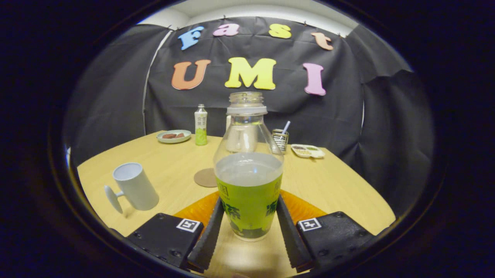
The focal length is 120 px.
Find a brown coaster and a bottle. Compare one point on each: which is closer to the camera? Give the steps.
Brown coaster: pixel (205, 178), depth ≈ 29.6 cm
Bottle: pixel (248, 159), depth ≈ 9.1 cm
Comparison: 9.1 < 29.6
Closer to the camera: bottle
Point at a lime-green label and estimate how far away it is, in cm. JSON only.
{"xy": [250, 201], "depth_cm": 9.2}
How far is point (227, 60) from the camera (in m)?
0.667
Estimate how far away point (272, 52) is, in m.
0.635
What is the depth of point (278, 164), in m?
0.097
